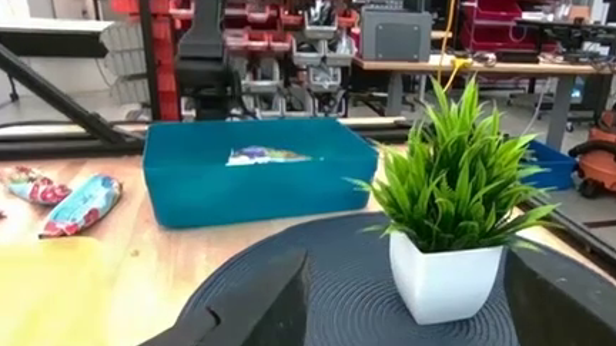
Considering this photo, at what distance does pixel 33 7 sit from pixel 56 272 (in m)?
4.729

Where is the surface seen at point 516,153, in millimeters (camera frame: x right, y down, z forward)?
(146, -14, 308)

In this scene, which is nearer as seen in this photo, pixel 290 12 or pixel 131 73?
pixel 290 12

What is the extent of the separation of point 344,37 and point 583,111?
2306mm

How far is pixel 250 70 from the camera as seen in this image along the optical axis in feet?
7.465

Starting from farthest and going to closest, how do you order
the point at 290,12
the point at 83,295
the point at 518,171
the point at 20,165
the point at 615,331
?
the point at 290,12
the point at 20,165
the point at 83,295
the point at 518,171
the point at 615,331

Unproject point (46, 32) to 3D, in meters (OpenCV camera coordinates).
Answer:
(-2.137, -1.162, 4.125)

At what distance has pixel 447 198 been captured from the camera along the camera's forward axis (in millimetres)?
301

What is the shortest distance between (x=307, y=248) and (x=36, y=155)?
46.4 centimetres

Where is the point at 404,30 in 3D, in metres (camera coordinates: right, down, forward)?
(0.474, -0.693, 2.228)

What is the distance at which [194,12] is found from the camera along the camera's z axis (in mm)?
690

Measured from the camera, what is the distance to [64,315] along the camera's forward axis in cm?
37.3

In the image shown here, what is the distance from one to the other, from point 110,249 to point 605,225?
245.9 cm

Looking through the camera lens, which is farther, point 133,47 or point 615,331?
point 133,47

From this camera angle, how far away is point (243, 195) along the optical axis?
1.624 feet

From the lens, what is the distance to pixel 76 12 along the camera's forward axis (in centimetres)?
463.5

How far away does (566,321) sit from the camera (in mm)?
74

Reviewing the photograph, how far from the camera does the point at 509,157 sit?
0.306m

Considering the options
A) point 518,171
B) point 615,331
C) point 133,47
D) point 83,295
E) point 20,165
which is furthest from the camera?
point 133,47

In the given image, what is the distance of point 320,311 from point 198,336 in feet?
1.026

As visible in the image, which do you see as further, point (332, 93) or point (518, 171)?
point (332, 93)

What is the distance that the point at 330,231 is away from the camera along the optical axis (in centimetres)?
48.7

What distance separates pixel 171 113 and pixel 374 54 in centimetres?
114.5
